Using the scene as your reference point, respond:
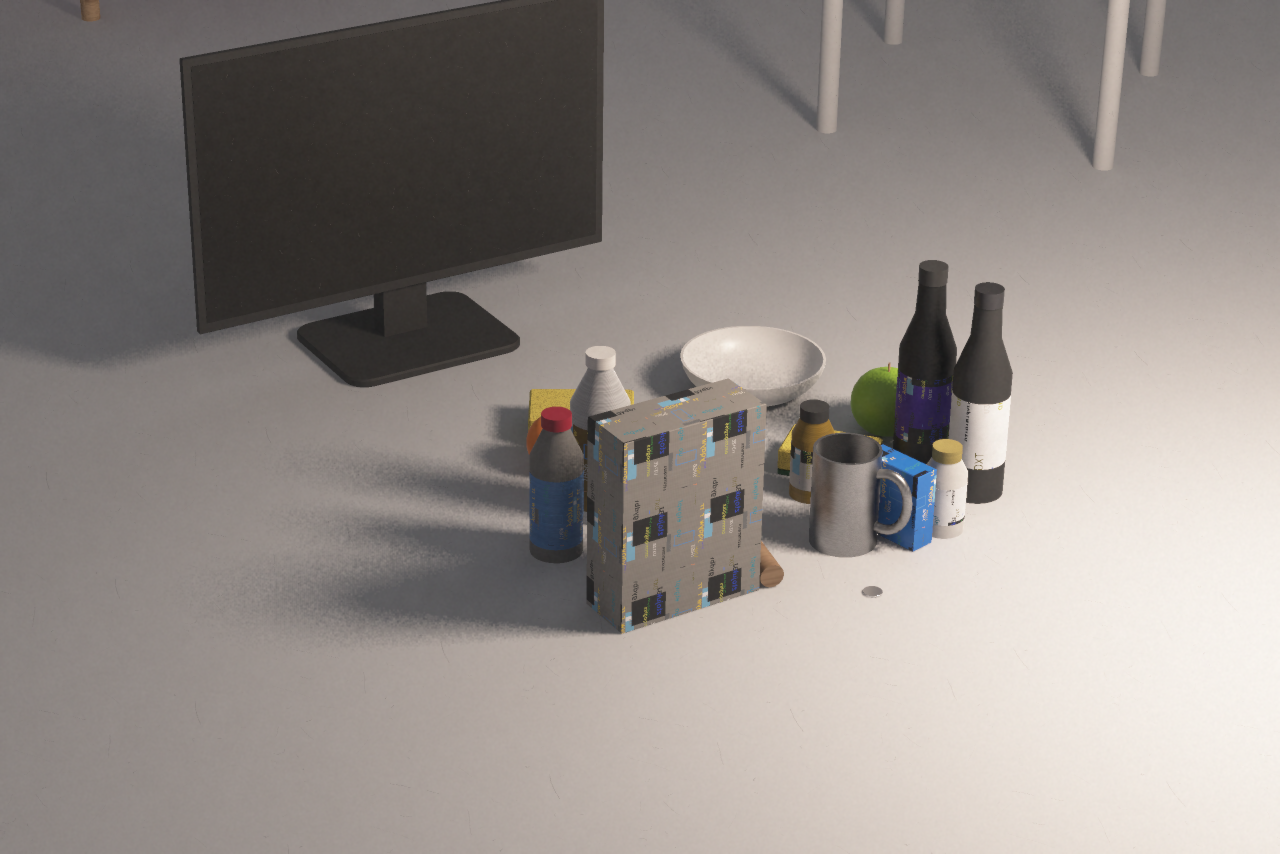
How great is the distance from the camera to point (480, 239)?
10.487 feet

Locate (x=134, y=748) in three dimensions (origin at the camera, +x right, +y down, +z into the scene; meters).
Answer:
(-0.447, 0.284, 2.467)

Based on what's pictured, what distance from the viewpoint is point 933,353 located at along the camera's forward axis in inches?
112.91

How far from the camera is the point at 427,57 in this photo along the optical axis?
3060 mm

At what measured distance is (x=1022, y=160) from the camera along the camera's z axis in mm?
3727

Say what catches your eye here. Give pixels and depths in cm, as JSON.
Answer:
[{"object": "mug", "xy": [850, 495], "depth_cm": 275.1}]

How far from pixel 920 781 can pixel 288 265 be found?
3.347 ft

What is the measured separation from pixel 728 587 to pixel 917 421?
0.329 meters

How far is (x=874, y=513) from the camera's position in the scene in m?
2.778

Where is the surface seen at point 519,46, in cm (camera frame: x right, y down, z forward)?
(-13.5, -42.5, 311.8)

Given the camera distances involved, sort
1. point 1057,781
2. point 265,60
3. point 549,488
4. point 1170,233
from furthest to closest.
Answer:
point 1170,233, point 265,60, point 549,488, point 1057,781

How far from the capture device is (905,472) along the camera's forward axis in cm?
276.6

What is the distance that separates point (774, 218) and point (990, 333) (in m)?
0.771

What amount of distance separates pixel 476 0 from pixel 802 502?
5.339 ft

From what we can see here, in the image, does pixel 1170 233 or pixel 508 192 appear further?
pixel 1170 233

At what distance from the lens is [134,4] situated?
4.234 m

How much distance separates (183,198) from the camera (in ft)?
11.713
